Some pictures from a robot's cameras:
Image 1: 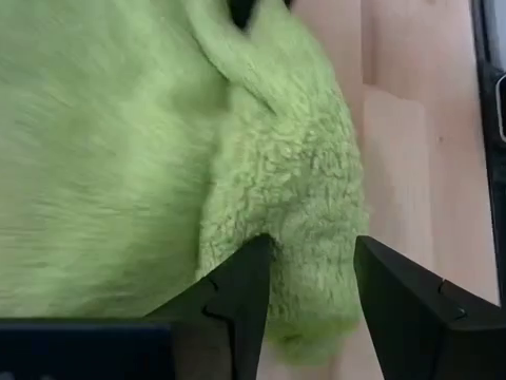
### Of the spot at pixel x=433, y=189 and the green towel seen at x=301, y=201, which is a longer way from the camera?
spot at pixel x=433, y=189

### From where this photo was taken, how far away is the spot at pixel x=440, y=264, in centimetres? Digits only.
15.8

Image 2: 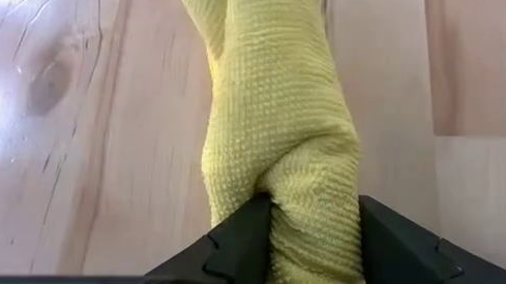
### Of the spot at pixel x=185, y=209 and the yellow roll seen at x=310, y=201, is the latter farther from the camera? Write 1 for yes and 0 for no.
0

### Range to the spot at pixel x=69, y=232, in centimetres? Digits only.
11.9

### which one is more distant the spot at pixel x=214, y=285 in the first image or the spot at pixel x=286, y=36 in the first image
spot at pixel x=286, y=36 in the first image

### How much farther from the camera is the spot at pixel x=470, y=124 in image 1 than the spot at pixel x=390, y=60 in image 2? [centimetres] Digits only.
6.9

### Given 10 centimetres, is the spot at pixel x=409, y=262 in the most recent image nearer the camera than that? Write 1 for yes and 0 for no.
1

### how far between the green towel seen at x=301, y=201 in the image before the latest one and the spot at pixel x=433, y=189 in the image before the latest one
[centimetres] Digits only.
9.9

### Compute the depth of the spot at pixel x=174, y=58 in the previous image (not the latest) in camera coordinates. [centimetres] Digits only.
11.3

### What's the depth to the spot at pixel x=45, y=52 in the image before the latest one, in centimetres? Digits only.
10.3

